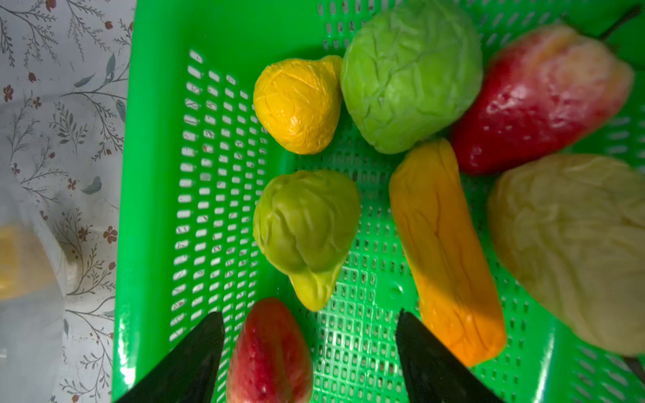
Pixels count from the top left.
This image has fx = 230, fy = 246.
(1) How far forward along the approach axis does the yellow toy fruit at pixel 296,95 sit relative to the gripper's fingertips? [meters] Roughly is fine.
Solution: Approximately 0.07m.
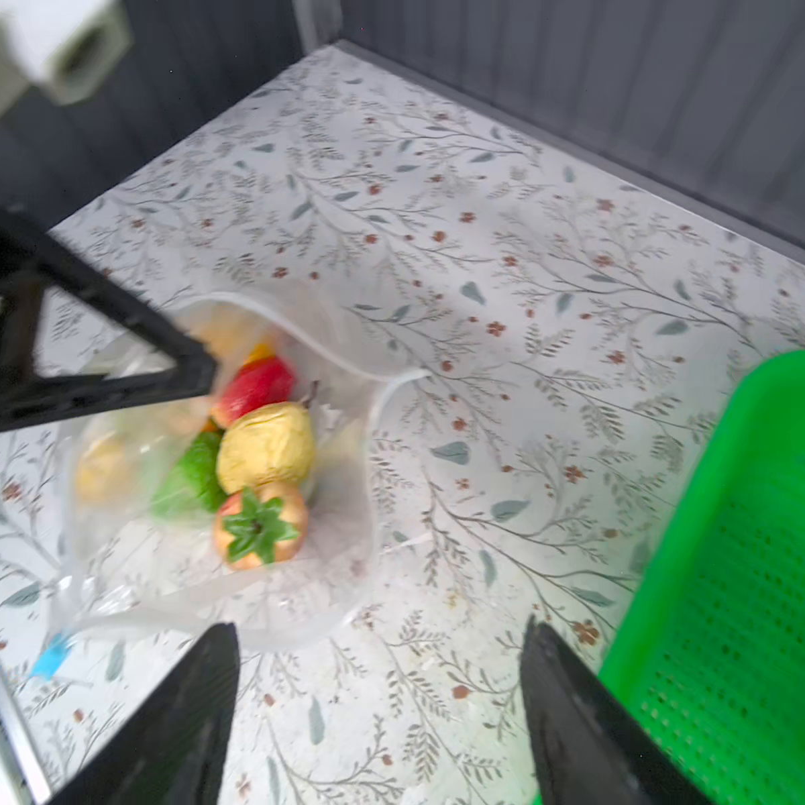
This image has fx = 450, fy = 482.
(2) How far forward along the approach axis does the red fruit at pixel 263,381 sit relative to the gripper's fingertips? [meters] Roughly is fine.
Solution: Approximately 0.27m.
